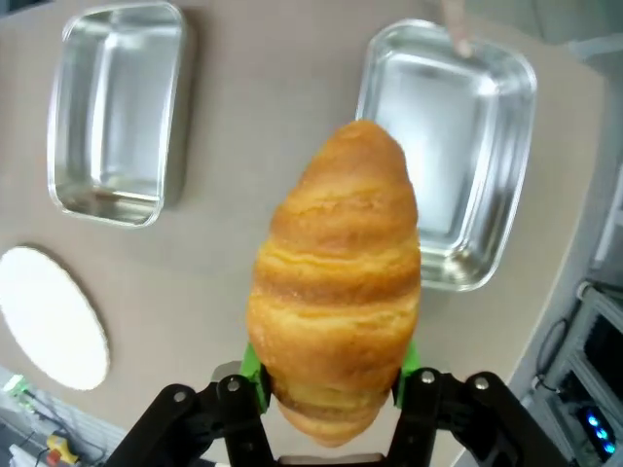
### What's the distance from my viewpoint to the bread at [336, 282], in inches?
3.9 inches

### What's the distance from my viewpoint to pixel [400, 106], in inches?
10.5 inches

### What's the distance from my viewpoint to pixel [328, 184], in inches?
4.0 inches

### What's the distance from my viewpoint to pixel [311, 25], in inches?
10.0 inches

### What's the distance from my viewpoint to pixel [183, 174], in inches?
11.7 inches

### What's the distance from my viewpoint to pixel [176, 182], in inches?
11.2 inches

